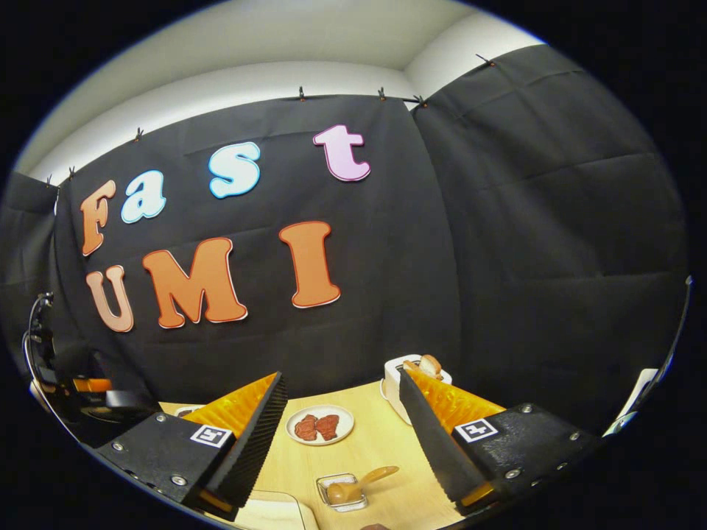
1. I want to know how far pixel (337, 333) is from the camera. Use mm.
roughly 774 mm
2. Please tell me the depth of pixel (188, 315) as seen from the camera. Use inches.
roughly 25.4 in
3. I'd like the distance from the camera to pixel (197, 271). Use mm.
roughly 647 mm
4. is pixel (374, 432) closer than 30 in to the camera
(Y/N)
Y
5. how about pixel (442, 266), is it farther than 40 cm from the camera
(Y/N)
Y
